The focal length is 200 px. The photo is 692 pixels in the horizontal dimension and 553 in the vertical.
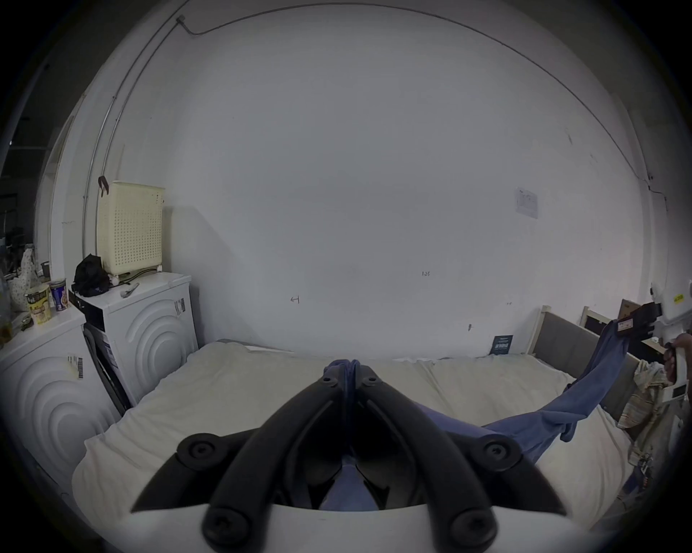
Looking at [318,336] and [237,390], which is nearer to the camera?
[237,390]

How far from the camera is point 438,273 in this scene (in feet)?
3.187

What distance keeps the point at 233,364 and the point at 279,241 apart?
2.037ft

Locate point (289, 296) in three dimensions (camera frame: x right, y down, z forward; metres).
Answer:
(-0.288, 0.096, 1.017)

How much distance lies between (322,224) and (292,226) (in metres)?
0.146

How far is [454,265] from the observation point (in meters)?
0.961

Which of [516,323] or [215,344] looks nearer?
[215,344]

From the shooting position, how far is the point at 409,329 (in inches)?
40.45

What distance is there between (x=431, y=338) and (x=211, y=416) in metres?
1.069

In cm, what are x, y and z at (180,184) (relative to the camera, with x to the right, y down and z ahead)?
(-103.1, -57.6, 91.5)

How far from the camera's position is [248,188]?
0.920 m

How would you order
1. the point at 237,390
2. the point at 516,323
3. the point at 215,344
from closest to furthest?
the point at 237,390 < the point at 215,344 < the point at 516,323

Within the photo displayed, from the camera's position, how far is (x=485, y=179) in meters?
0.866

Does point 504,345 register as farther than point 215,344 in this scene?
Yes

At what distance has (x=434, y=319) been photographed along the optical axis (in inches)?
39.94

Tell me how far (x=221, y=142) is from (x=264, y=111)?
0.982 ft

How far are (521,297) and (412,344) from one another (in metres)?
0.777

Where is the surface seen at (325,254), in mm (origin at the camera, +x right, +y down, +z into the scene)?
(-98, -108, 975)

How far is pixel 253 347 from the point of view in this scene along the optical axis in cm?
93.2

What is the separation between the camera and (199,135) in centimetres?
85.2

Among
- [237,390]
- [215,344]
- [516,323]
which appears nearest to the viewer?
[237,390]

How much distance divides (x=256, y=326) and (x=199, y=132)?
126.8 cm

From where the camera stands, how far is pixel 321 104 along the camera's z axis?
32.54 inches
